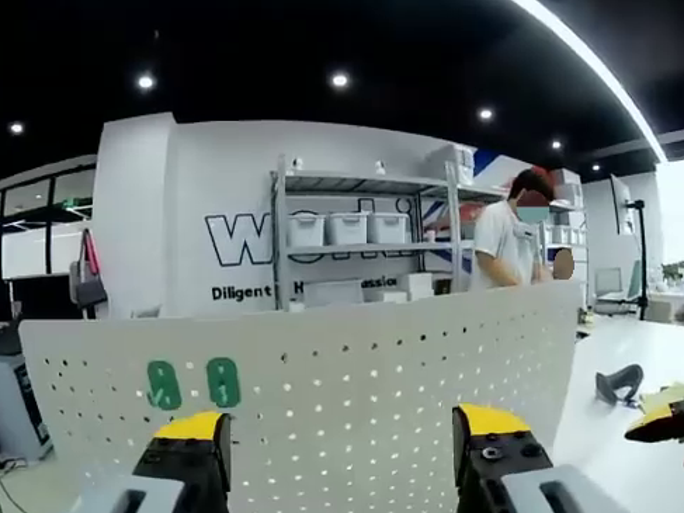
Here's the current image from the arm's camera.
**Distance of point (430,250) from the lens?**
302 centimeters

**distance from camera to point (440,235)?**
287 centimeters

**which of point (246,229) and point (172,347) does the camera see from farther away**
point (246,229)

